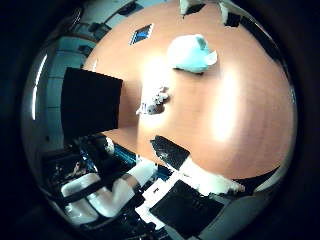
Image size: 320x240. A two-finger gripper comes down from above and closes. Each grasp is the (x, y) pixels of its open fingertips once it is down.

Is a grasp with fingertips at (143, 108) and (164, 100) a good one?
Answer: No

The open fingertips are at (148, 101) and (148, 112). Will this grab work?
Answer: No

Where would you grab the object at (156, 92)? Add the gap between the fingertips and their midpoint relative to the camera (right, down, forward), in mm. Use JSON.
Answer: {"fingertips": [[146, 96], [160, 114]], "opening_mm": 85, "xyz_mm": [-15, -46, 257]}

